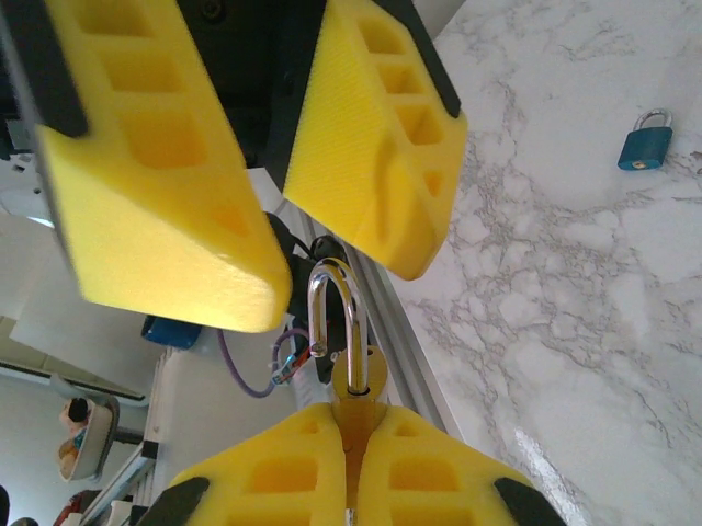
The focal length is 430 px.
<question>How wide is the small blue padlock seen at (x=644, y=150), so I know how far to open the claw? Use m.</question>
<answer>About 0.024 m.</answer>
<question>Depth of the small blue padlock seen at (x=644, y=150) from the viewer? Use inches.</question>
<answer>It's about 10.6 in away.</answer>
